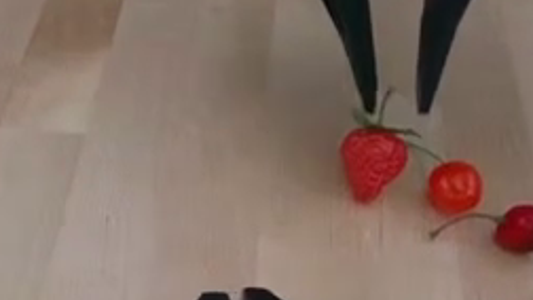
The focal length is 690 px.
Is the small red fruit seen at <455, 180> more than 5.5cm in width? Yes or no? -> no
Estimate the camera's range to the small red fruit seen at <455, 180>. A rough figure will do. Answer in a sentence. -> Its depth is about 33cm.
